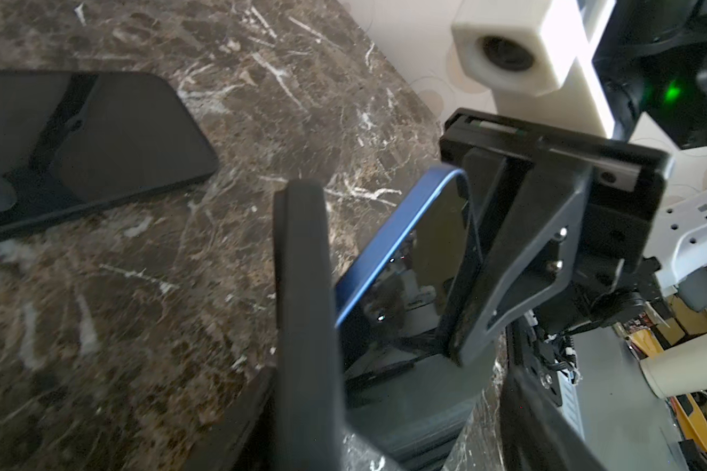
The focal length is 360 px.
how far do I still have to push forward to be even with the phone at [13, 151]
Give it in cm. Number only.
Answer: 8
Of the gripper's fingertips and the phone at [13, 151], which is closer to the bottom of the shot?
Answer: the gripper's fingertips
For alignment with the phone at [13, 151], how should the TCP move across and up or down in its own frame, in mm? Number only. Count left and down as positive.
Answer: (+159, -30)
